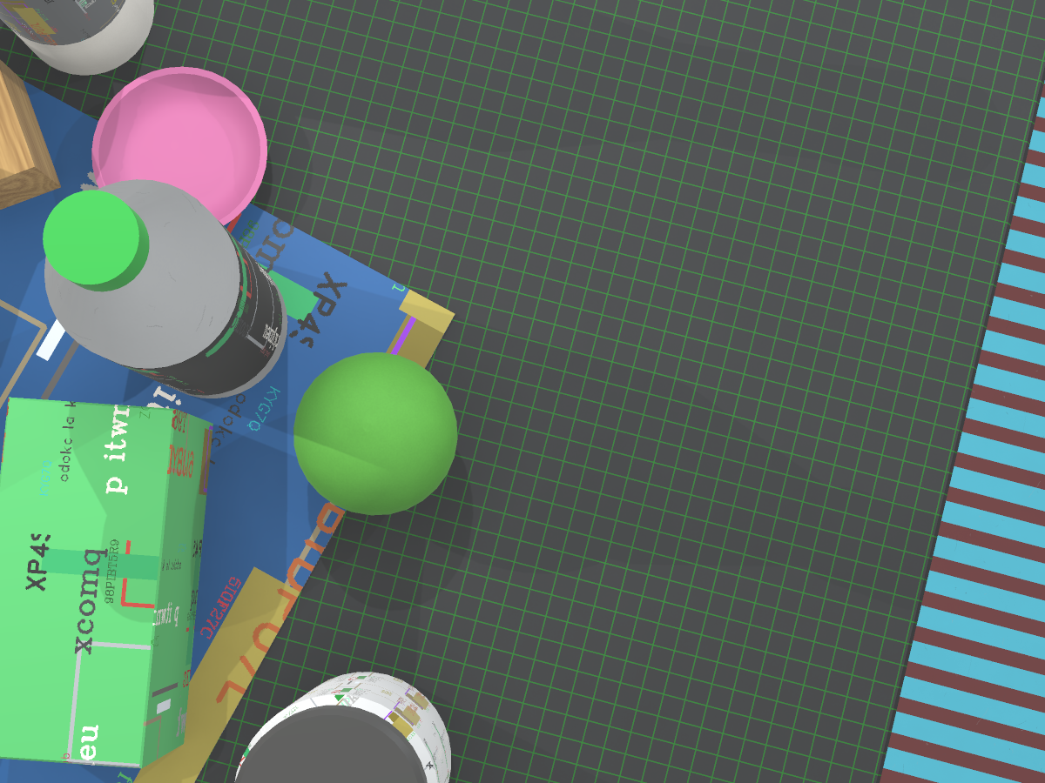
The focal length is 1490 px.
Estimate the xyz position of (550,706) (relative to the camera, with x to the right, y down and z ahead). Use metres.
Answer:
(0.012, 0.134, 0.633)

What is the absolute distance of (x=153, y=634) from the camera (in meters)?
0.56

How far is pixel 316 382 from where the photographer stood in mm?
598

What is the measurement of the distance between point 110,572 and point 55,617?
0.03 meters

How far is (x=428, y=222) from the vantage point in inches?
25.77

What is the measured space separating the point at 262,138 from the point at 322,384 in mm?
123

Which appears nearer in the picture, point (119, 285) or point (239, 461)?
point (119, 285)

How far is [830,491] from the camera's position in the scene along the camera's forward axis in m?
0.64

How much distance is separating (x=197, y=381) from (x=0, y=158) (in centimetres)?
13.4

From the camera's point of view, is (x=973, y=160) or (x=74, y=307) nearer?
(x=74, y=307)

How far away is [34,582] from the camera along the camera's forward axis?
1.856ft

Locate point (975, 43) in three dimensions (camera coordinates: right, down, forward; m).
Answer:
(0.202, -0.155, 0.663)

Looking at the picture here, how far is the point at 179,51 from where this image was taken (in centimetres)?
66.2

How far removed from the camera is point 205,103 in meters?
0.65

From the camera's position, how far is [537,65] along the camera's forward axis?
0.66 m

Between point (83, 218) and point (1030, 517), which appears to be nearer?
point (83, 218)

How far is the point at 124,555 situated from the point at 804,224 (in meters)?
0.32
